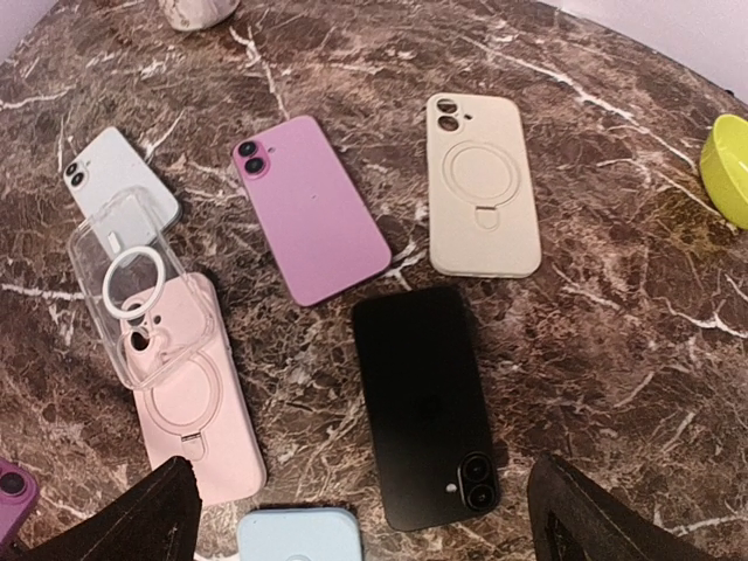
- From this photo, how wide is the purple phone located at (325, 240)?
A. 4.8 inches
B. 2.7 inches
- B. 2.7 inches
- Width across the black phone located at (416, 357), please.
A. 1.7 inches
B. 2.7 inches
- B. 2.7 inches
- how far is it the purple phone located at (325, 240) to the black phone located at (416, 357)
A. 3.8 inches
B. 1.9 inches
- A. 3.8 inches
